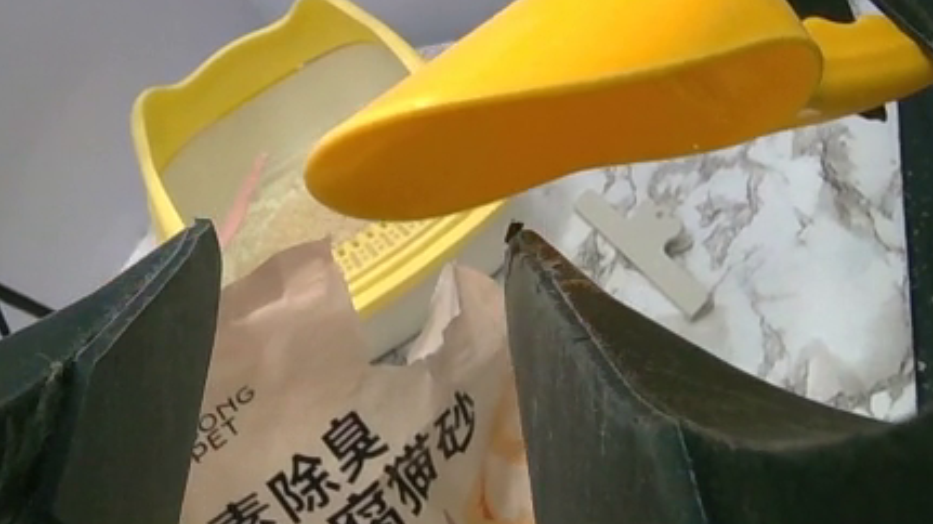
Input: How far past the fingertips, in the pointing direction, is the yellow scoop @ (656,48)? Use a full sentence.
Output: Along the tool axis, the yellow scoop @ (656,48) sits beyond the tool tip by 24 millimeters.
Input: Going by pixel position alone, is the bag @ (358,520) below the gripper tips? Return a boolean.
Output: True.
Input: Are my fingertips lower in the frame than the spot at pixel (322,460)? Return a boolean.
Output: False.
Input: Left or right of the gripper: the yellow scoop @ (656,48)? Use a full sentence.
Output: To reach the yellow scoop @ (656,48), the hand has to go right.
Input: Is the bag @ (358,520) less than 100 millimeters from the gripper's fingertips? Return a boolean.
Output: false
